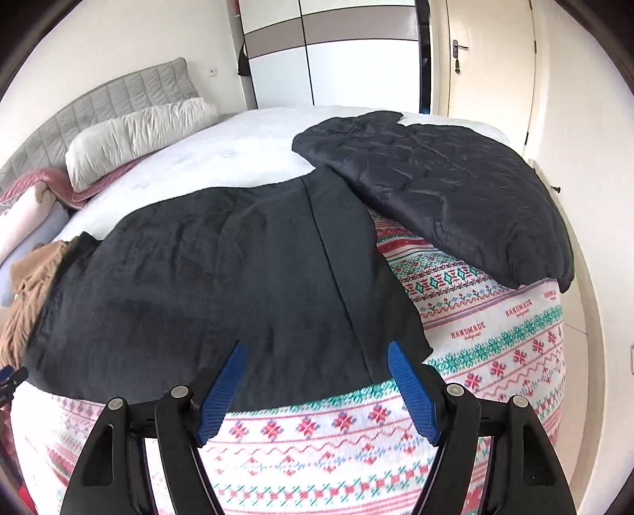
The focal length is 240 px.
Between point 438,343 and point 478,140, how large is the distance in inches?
21.78

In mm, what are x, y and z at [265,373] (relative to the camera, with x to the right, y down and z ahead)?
(-40, 76, 175)

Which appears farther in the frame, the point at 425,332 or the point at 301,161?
the point at 301,161

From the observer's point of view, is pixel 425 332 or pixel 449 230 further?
pixel 449 230

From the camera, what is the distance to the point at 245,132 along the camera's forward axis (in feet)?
2.524

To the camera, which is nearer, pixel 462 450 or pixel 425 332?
pixel 462 450

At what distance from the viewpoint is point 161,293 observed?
0.687 feet

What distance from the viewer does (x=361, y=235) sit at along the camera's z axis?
22.7 centimetres

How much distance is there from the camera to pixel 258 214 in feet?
0.928

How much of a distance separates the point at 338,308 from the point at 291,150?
1.636 ft

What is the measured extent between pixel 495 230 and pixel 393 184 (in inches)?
6.36

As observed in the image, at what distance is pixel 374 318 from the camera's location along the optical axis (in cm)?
17.6

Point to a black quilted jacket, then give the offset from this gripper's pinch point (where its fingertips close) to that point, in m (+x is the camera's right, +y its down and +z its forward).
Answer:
(456,194), offset (0.176, -0.139, 0.132)

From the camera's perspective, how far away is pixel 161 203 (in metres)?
0.327

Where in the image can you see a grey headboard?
(119, 95)

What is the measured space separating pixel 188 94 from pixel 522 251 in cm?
203.9

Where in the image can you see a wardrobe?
(349, 52)

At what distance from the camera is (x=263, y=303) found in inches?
8.18

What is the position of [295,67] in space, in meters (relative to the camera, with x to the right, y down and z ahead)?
(-0.183, -1.683, 1.423)

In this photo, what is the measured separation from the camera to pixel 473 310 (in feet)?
0.669
